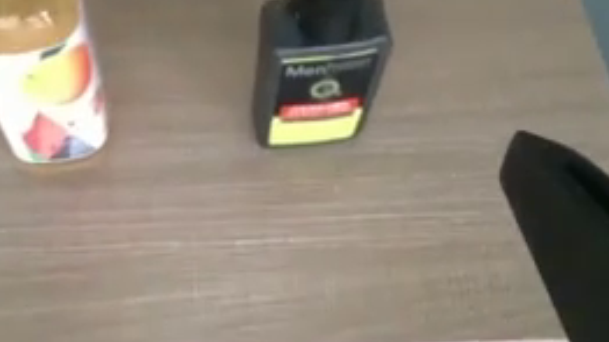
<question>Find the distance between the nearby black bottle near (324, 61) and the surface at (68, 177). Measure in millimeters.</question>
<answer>171 mm</answer>
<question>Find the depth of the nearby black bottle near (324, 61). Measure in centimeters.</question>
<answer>38.0 cm</answer>
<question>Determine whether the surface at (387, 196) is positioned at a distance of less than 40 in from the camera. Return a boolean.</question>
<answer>true</answer>
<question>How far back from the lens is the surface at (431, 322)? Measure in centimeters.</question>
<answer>42.3 cm</answer>
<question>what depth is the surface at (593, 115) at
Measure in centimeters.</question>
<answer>49.7 cm</answer>
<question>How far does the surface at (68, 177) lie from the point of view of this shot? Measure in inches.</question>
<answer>17.3 in</answer>
